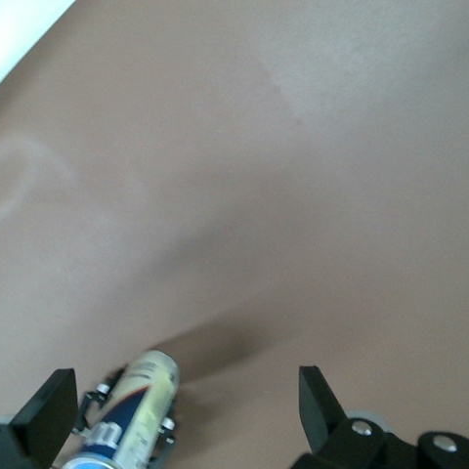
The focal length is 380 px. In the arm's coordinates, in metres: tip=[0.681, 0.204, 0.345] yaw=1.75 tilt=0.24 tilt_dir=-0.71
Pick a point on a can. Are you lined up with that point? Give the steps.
Can: pixel (120, 442)
Where the gripper would land: (251, 212)
Error right in the picture ≈ -0.119 m
Error up in the picture ≈ -0.210 m
Picture right, in the arm's axes = (cos(yaw), sin(yaw)) = (cos(1.75), sin(1.75)) = (-0.178, 0.984)
Picture up, in the arm's axes = (-sin(yaw), cos(yaw)) = (-0.984, -0.178)
Move = error right × picture right + error up × picture up = -0.119 × (-0.178, 0.984) + (-0.210) × (-0.984, -0.178) = (0.228, -0.080) m
Target = tip + move = (0.681, 0.204) + (0.228, -0.080) = (0.909, 0.124) m
Length of the move = √(0.228² + (-0.080)²) = 0.242 m
Lined up (within 0.02 m)? 0.242 ≥ 0.02, so no
